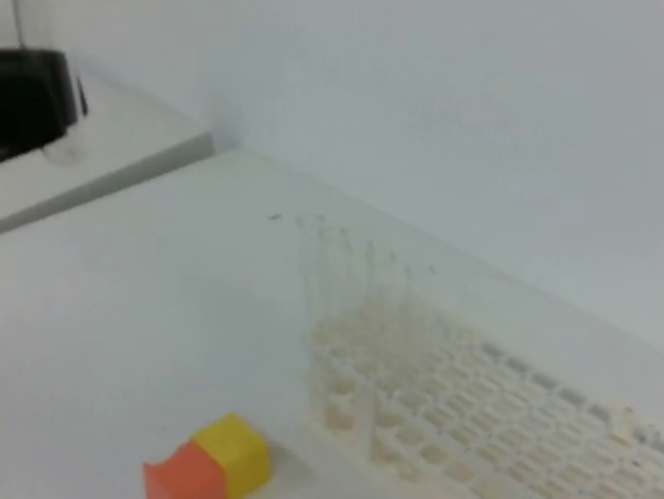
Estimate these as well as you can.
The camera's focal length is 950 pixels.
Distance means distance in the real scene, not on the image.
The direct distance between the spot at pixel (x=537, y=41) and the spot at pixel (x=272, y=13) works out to 28.5 centimeters.
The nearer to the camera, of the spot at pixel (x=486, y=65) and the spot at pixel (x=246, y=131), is the spot at pixel (x=486, y=65).
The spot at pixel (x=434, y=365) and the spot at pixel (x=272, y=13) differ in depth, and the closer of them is the spot at pixel (x=434, y=365).
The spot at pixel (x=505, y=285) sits 81.4 centimeters from the camera.
